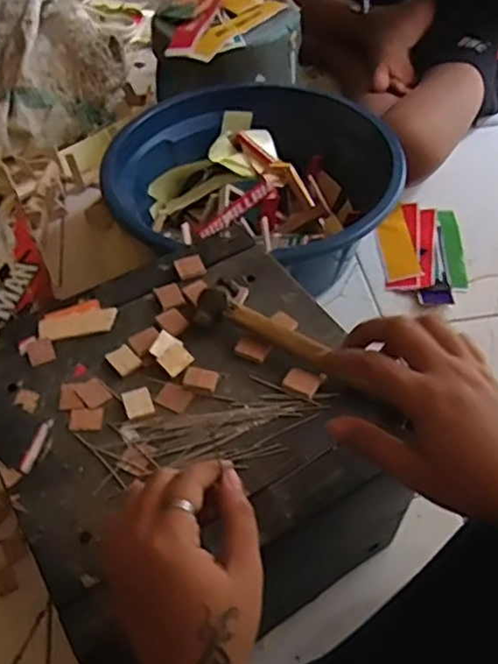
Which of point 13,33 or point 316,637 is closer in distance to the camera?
point 316,637

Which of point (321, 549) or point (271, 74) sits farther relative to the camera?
point (271, 74)

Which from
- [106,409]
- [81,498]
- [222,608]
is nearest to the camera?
[222,608]

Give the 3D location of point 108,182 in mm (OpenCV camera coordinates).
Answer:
(-169, -178, 751)

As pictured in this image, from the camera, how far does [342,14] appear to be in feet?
3.607

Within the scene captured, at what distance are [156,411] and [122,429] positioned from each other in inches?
1.08

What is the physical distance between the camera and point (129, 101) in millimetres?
1105

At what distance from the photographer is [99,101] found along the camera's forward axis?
3.483ft

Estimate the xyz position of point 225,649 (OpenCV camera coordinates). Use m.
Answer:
(-0.011, 0.151, 0.292)

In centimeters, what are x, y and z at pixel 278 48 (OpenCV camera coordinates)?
(4.4, -42.2, 95.3)

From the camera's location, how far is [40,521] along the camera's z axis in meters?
0.402

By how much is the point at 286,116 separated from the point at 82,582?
703 mm

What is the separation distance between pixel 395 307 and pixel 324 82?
599 mm

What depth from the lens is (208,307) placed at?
498mm

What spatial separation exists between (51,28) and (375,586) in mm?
1125

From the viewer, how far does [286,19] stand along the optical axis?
972mm

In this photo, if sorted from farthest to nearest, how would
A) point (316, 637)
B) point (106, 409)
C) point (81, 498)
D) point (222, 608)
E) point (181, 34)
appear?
1. point (181, 34)
2. point (316, 637)
3. point (106, 409)
4. point (81, 498)
5. point (222, 608)

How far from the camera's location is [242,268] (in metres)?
0.555

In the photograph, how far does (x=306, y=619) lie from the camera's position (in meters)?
0.556

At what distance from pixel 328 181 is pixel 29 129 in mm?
482

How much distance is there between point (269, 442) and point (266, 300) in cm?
14.4

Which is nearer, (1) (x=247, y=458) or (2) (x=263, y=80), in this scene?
(1) (x=247, y=458)

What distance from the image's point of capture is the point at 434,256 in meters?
0.851
